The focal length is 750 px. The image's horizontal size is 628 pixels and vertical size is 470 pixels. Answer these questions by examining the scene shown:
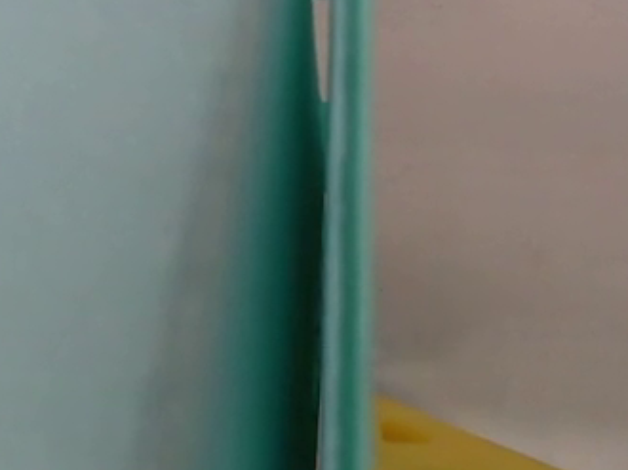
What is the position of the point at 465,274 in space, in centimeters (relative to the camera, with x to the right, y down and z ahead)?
(3.0, 0.8, 14.9)

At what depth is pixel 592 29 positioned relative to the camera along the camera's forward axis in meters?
0.151

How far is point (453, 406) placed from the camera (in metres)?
0.147

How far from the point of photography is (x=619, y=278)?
0.476 ft

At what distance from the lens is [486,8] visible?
0.154m

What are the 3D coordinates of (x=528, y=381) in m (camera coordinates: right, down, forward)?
(0.041, 0.028, 0.146)

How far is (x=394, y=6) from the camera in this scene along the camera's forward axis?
0.517ft

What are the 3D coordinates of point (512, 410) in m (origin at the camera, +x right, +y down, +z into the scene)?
(0.038, 0.033, 0.145)

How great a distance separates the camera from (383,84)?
0.156m

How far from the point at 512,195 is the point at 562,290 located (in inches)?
0.81

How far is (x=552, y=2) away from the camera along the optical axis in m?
0.153

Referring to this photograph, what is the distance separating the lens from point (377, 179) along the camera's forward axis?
0.505 feet

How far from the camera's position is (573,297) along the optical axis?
14.6cm
